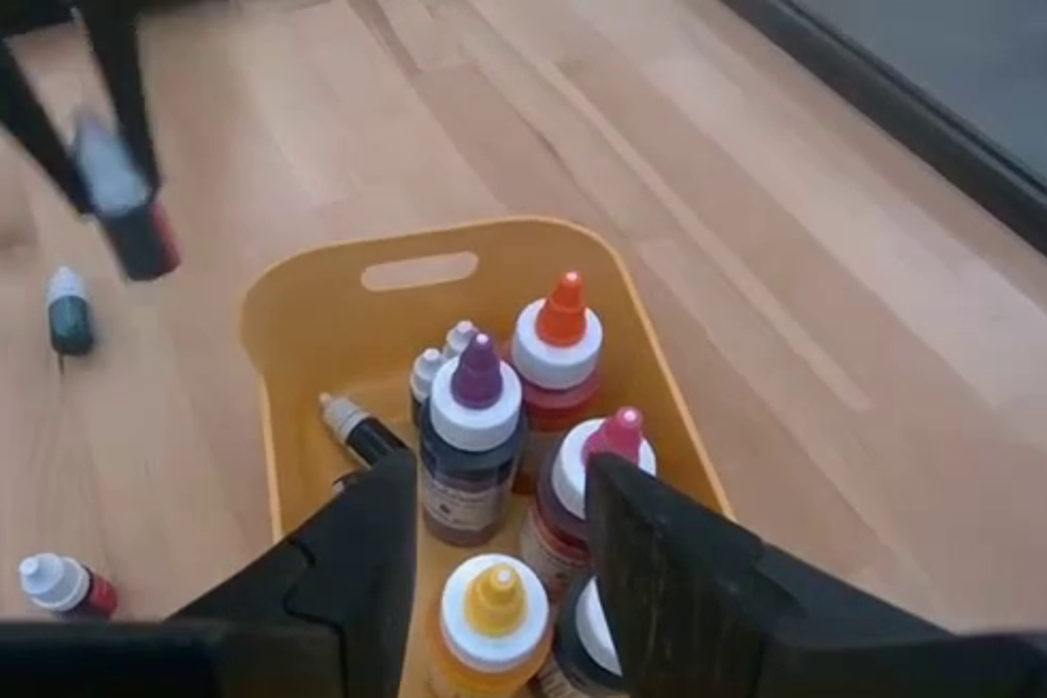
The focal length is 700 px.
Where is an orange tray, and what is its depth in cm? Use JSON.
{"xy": [360, 301], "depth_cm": 27.8}
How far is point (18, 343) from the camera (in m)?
0.333
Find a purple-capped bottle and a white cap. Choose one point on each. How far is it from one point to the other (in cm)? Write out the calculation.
Purple-capped bottle: at (473, 426), depth ~ 19.9 cm
White cap: at (488, 652), depth ~ 17.0 cm
Difference in the image plane ~ 5.4 cm
Depth difference = 19.9 - 17.0 = 2.9 cm
Straight-line distance = sqrt(difference in the image plane**2 + depth difference**2) = sqrt(5.4**2 + 2.9**2) = 6.1 cm
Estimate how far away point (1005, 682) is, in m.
0.039
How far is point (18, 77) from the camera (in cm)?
16.6
